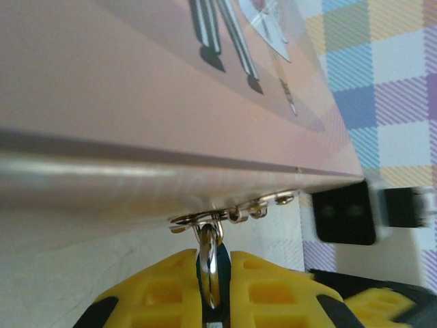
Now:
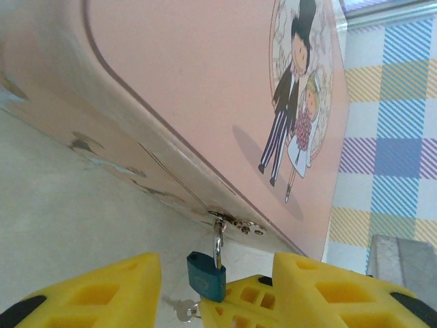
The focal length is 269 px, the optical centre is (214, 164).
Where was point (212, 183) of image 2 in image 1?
moved
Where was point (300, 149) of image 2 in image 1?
moved
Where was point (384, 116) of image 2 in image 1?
[333, 68]
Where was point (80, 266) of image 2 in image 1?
out of view
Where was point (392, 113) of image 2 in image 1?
[340, 63]
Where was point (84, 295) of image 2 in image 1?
on the gripper
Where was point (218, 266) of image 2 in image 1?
moved
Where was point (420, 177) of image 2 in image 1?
[377, 125]
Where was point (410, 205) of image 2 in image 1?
[372, 155]
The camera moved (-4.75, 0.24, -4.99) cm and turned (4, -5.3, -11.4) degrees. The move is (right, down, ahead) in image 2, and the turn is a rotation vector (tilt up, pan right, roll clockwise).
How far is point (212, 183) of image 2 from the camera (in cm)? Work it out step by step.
Match in image 1: it moved, so can't triangulate
Depth by eye ≈ 9.9 cm
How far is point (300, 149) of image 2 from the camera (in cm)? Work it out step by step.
Match in image 1: it moved, so can't triangulate
Depth by eye ≈ 16.3 cm
